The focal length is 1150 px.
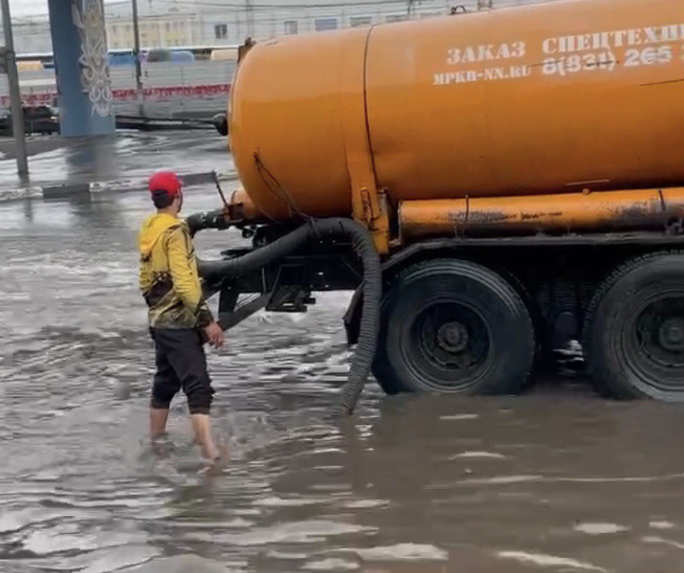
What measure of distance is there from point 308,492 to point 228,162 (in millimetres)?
21558

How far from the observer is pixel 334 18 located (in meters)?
60.4

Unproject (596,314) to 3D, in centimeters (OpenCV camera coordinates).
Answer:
(162, 18, 729)

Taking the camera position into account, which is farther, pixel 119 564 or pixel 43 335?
pixel 43 335

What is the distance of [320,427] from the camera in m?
7.16

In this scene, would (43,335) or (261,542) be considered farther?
(43,335)

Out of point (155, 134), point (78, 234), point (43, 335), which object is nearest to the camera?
point (43, 335)

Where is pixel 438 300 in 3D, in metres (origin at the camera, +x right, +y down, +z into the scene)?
(0.63, 0.09, 7.56)

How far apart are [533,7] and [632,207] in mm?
1442

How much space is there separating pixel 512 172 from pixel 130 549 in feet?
11.4

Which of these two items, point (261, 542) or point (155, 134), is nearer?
point (261, 542)

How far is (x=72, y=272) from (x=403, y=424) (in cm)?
723

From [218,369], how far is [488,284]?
99.9 inches

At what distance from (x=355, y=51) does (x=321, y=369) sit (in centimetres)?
249

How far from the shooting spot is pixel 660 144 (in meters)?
7.05

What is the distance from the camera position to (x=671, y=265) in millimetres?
7068

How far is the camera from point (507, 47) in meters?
7.21

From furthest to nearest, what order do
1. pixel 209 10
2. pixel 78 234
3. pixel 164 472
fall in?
pixel 209 10 → pixel 78 234 → pixel 164 472

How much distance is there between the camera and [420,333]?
7.71m

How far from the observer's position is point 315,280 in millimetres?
8280

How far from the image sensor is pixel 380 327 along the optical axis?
768cm

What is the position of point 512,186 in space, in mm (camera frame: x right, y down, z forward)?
(1109, -651, 7475)

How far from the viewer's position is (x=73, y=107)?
3709 centimetres
